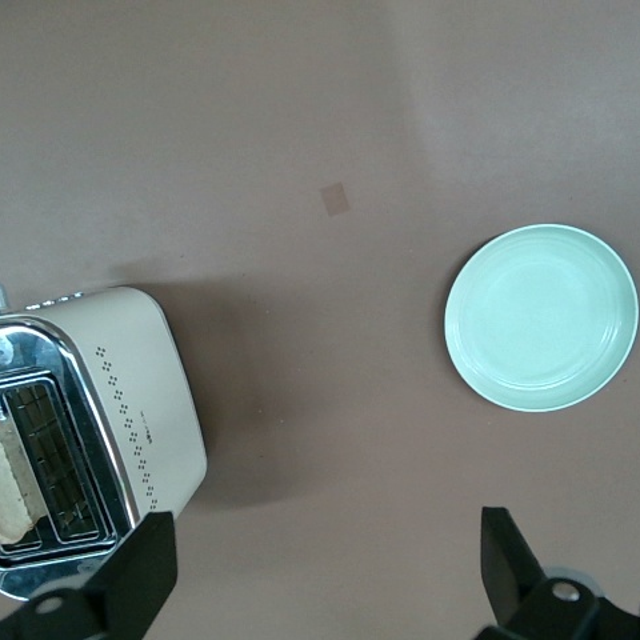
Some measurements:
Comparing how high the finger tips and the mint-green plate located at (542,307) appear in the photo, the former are lower.
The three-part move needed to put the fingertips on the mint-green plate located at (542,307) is 19.9 cm to the right, 4.8 cm up and 39.1 cm forward.
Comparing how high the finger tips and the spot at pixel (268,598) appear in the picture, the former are higher.
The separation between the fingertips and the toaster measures 31.9 cm.
